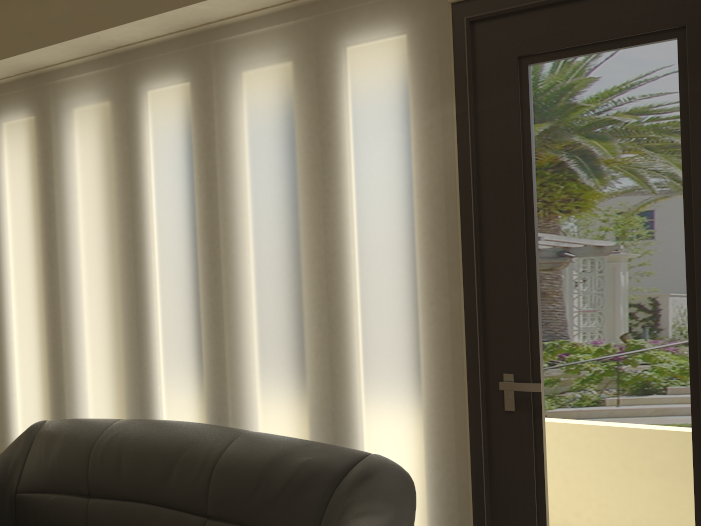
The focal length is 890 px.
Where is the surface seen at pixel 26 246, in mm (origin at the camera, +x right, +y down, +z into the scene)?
(-1685, -86, 4557)

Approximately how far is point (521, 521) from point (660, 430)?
1.93 feet

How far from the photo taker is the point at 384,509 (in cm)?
297

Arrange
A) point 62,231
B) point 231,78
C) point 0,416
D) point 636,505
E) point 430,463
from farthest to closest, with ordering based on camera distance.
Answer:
point 0,416
point 62,231
point 231,78
point 430,463
point 636,505

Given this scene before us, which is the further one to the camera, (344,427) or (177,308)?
(177,308)

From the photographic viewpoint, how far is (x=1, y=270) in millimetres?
4684

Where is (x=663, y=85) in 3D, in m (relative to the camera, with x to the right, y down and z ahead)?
(0.99, -0.56, 2.85)

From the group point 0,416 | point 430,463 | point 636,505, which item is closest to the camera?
point 636,505

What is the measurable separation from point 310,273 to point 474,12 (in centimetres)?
116

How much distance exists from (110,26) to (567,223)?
2.08 metres

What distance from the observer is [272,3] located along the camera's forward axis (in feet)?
11.6

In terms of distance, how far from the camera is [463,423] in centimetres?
318

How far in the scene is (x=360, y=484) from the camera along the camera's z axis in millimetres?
3065

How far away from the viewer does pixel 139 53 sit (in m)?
4.06

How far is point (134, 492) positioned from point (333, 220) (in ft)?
4.46

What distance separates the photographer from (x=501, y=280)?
314cm

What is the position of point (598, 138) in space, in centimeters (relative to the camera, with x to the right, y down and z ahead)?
(82, -41, 297)

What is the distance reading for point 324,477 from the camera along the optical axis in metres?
3.13

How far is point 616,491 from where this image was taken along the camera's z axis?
296 cm

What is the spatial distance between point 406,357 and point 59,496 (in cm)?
168

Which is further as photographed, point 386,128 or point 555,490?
point 386,128

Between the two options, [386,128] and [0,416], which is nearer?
[386,128]

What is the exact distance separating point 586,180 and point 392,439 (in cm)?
119
